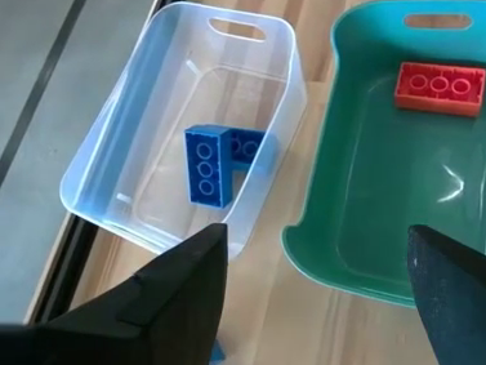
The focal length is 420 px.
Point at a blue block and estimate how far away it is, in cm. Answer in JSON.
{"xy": [208, 141], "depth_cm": 33.0}
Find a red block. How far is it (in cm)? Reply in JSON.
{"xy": [436, 89], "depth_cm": 31.9}
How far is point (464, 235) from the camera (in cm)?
29.8
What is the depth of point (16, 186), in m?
1.61
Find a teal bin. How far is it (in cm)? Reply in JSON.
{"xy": [447, 173], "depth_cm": 31.7}
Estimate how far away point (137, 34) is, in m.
1.70
